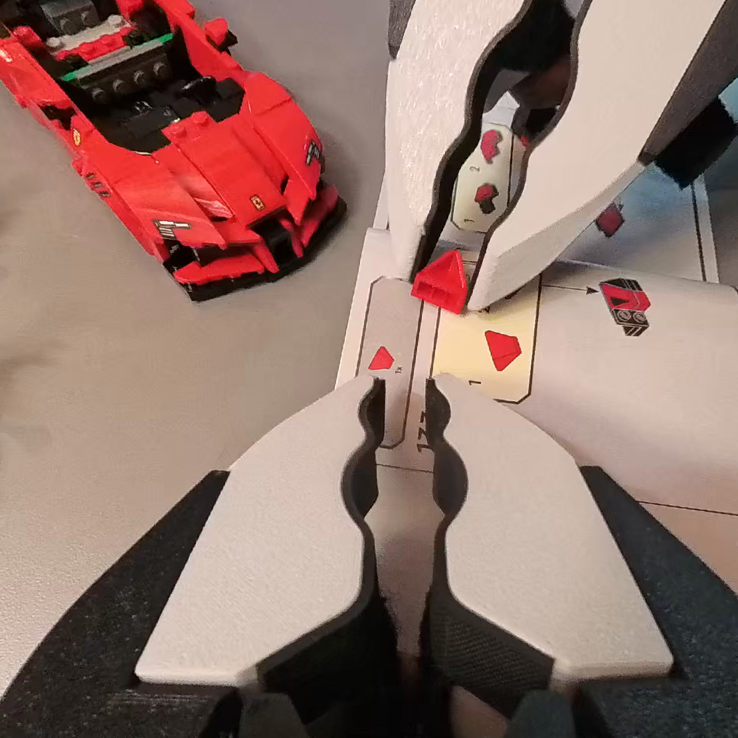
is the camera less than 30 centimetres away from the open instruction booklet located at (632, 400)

yes

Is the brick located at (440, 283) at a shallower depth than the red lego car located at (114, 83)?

yes

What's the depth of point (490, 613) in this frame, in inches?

About 2.6 inches.

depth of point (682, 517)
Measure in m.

Looks like 0.135 metres.

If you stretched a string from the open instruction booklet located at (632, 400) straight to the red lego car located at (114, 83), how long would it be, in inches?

About 8.0 inches, straight-line.

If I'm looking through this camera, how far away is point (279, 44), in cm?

Roughly 24.4 centimetres.

